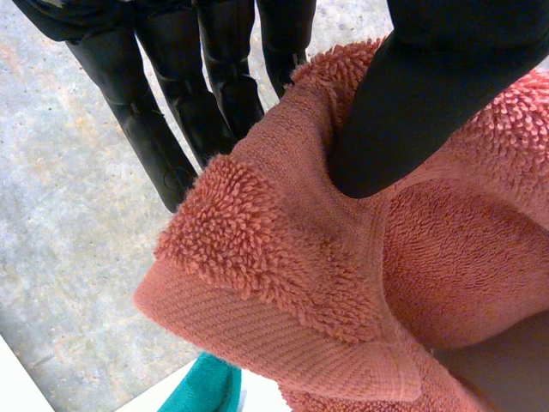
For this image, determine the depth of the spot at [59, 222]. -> around 21.4 inches
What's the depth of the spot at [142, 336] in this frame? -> around 22.6 inches
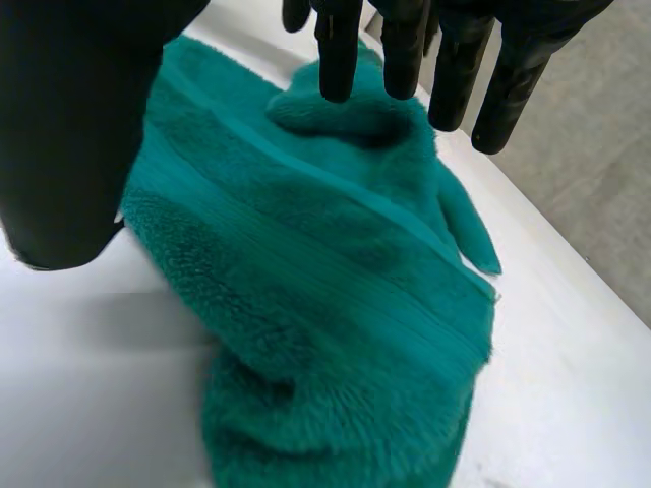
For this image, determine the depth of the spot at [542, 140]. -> around 25.4 inches
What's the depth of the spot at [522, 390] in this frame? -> around 9.6 inches
